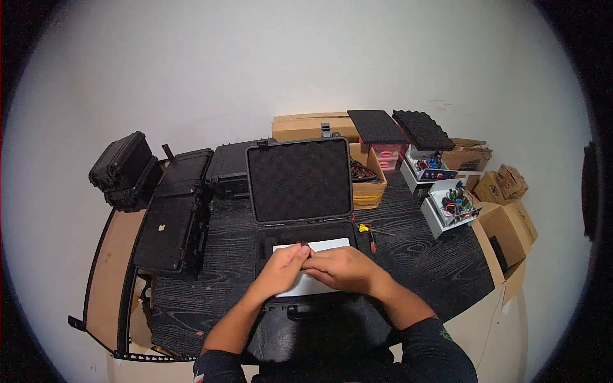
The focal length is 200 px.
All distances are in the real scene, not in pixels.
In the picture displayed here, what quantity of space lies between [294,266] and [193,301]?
0.407 m

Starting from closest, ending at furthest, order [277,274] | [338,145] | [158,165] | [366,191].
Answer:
1. [277,274]
2. [338,145]
3. [366,191]
4. [158,165]

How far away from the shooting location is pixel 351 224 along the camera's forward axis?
513 mm

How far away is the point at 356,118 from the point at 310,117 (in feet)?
1.304

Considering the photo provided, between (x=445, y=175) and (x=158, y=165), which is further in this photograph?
(x=158, y=165)

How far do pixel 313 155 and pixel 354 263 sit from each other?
0.303 metres

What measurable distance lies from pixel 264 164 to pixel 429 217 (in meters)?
0.585

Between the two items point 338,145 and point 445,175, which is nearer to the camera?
point 338,145

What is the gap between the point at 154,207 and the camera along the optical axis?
1.861 ft

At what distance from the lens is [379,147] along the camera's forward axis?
0.701 metres

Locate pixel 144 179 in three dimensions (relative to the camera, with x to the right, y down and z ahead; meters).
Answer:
(-0.604, -0.045, 0.594)

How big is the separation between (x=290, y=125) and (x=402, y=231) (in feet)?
2.514

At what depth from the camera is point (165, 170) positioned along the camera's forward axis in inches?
27.68

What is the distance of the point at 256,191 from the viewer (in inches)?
20.51

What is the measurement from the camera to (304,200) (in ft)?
1.708

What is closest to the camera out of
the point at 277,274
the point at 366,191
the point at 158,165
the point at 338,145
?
the point at 277,274

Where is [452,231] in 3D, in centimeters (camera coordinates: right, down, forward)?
(55.8, 14.8, 53.8)

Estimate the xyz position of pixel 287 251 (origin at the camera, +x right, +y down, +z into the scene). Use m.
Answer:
(-0.020, 0.112, 0.354)

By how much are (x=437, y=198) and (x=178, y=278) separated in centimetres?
90.9

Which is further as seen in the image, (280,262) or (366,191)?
(366,191)

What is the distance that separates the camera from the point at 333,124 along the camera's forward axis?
1055mm

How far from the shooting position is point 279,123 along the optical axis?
3.452 ft

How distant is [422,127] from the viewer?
0.682 m
